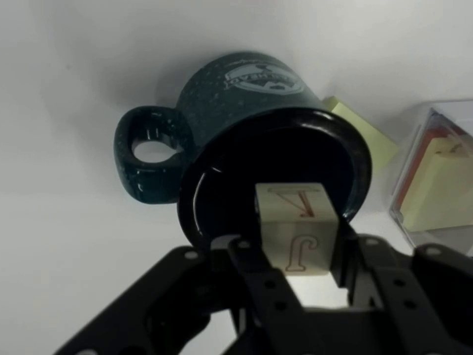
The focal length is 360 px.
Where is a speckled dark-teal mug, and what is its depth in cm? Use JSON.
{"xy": [252, 131], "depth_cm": 16.0}
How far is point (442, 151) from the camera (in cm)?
27.3
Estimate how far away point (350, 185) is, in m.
0.19
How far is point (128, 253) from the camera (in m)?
0.33
